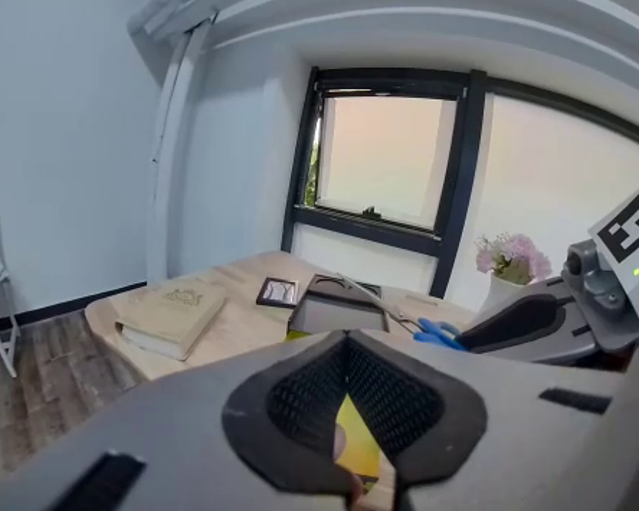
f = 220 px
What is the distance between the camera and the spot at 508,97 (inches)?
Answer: 26.7 inches
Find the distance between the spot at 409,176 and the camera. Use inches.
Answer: 43.4 inches
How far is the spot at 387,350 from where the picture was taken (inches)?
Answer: 3.4 inches
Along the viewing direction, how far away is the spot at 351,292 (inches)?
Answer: 22.9 inches
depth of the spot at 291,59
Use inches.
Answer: 34.9 inches
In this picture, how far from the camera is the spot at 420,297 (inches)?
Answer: 30.5 inches
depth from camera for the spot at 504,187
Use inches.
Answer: 32.3 inches
